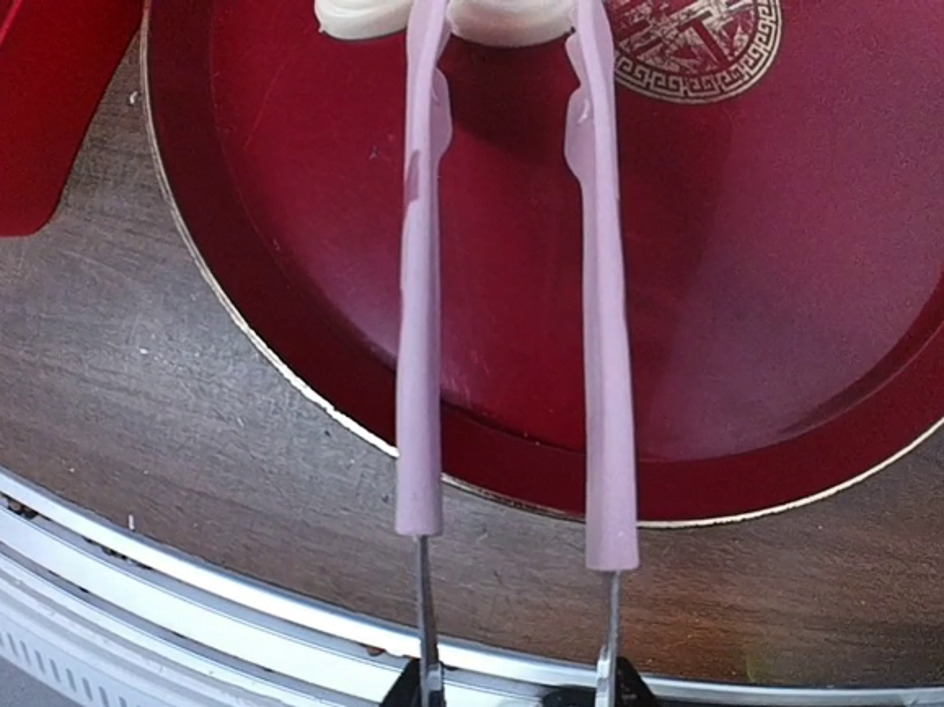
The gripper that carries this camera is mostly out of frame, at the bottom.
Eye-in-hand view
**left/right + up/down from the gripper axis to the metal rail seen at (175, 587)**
133mm to the left, 56mm down.

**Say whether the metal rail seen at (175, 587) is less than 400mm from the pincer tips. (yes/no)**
Yes.

